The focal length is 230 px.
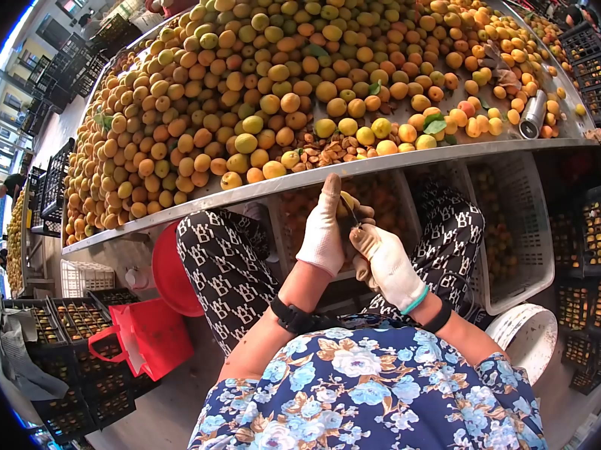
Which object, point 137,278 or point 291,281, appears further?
point 137,278

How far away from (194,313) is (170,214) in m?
0.335

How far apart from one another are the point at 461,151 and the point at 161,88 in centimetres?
63.9

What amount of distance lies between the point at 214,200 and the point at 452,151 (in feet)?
1.513

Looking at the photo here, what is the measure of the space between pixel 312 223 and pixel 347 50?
1.428 feet

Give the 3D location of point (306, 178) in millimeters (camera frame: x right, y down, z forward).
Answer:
(9, -79, 388)

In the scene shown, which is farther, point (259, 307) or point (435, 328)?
point (259, 307)

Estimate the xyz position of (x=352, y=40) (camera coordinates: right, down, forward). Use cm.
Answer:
(11.4, -43.0, 39.9)

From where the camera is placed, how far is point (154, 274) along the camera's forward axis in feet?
2.067

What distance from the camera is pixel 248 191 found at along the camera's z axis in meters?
0.404

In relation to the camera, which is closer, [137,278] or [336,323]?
[336,323]

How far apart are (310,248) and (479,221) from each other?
34.7cm

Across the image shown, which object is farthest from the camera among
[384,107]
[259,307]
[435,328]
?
[384,107]

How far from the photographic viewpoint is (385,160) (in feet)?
1.203

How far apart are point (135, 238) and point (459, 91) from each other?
139.3cm

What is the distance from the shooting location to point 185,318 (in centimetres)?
81.1

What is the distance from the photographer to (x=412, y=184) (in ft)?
2.154

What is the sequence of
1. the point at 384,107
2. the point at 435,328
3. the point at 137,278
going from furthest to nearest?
the point at 137,278 → the point at 384,107 → the point at 435,328

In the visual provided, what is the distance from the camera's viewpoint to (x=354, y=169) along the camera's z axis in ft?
1.227

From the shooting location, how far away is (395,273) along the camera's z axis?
0.881 ft

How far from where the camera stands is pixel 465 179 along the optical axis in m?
0.515

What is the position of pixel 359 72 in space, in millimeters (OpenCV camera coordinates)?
(129, -343, 425)

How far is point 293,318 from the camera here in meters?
0.296
